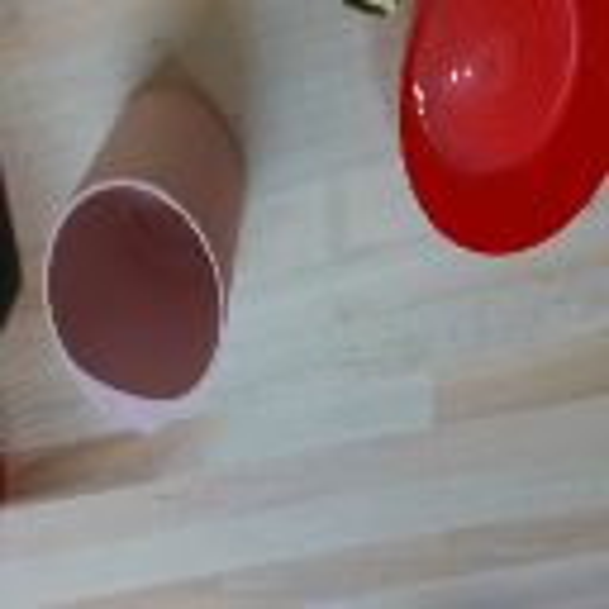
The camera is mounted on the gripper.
### How much further from the lens than the point at (530,130) is the point at (283,487)? Use cm. Tell me briefly.
Roughly 10.9 cm.

### How much further from the lens than the point at (511,59) is the point at (406,264)? Use cm. Tell me briefly.
Roughly 5.5 cm.

### How much further from the lens than the point at (530,83) is the point at (325,497)? Use cm. Tell me briefly.
Roughly 11.6 cm.

### Q: distance between the point at (283,487) and the point at (530,130)? Use cm. Tell me briefly.
Roughly 24.3 cm in a straight line.

### What's the z-distance of the point at (363,130) from the camera? Use cm. Tell me briefly.
Depth: 32.5 cm.

### Estimate the true distance between the point at (406,264) and the point at (325,497). Use cm. Answer in a sentence.
It comes to 14.7 cm.

### How far is it from the point at (530,83) over to the point at (363,130)? Use cm. Tell me briefly.
Around 8.8 cm, point to point.

